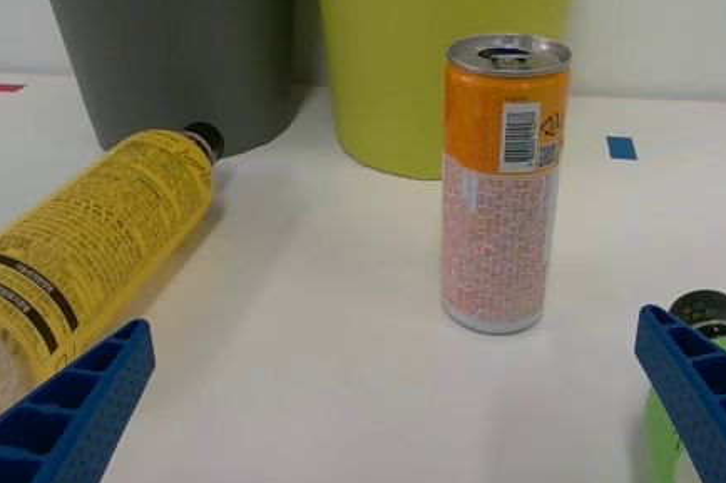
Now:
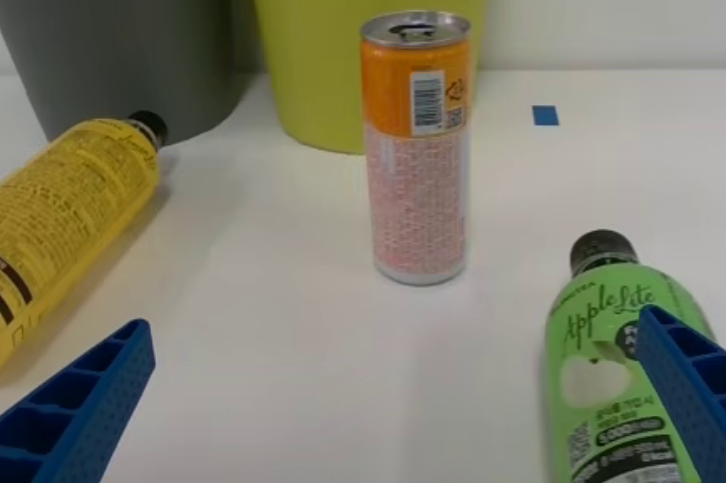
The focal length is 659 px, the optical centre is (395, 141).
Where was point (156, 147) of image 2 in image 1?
[212, 162]
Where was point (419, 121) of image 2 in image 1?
[508, 156]
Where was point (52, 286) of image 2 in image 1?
[100, 311]
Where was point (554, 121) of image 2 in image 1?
[632, 155]
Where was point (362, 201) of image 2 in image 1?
[427, 232]
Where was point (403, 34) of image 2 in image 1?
[495, 59]
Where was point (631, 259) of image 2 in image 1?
out of view
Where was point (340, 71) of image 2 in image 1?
[409, 90]
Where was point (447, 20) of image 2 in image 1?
[542, 46]
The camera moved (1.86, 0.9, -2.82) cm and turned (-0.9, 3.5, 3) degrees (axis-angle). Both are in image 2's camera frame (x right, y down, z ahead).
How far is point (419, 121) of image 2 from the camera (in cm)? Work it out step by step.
In image 1: (508, 156)
Lens distortion: small
With the camera's turn undone = (508, 156) rotated by (0.9, -3.5, -3) degrees = (467, 141)
Shift in x = 467 - 419 = 48 px
Pixels from centre = 467 - 395 = 72 px
Depth = (focal length × move right - pixels from centre × move ahead) / shift = (659 × 1.86 - 72 × (-2.82)) / 48 = (1225.74 - (-203.04)) / 48 = 1428.78 / 48 = 29.8 cm
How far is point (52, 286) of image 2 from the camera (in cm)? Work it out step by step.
In image 1: (100, 311)
Lens distortion: small
With the camera's turn undone = (100, 311) rotated by (0.9, -3.5, -3) degrees = (61, 321)
Shift in y = 321 - 286 = 35 px
Pixels from centre = 321 - 141 = 180 px
Depth = (focal length × move down - pixels from centre × move ahead) / shift = (659 × 0.9 - 180 × (-2.82)) / 35 = (593.1 - (-507.6)) / 35 = 1100.7 / 35 = 31.4 cm
